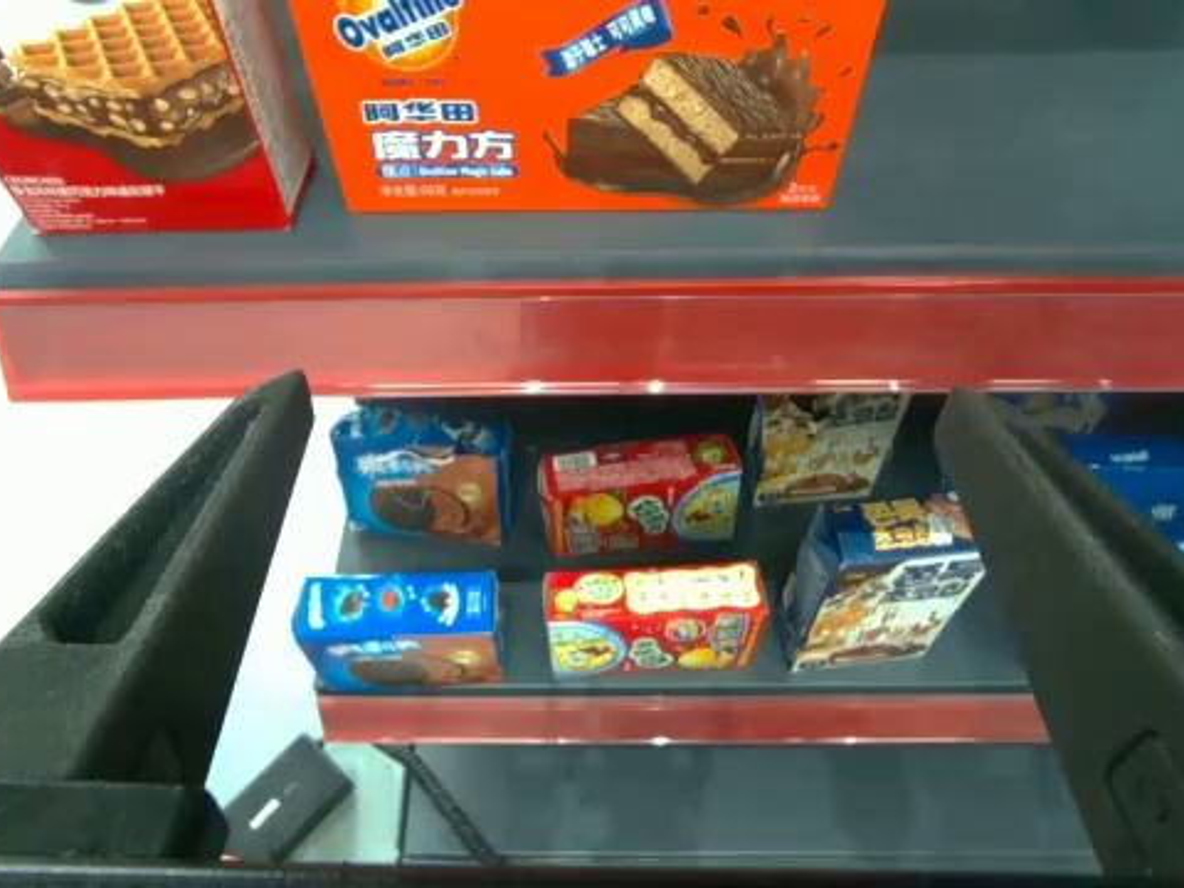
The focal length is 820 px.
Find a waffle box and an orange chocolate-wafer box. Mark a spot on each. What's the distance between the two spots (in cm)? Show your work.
Waffle box: at (117, 112), depth ≈ 25.2 cm
Orange chocolate-wafer box: at (588, 102), depth ≈ 25.5 cm
Difference across the image ≈ 14.7 cm
Depth difference = 25.5 − 25.2 = 0.3 cm
Total distance = √(difference across the image² + depth difference²) = √(14.7² + 0.3²) = 14.7 cm
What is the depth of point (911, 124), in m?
0.324
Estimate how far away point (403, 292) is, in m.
0.274
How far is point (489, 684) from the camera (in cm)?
60.3
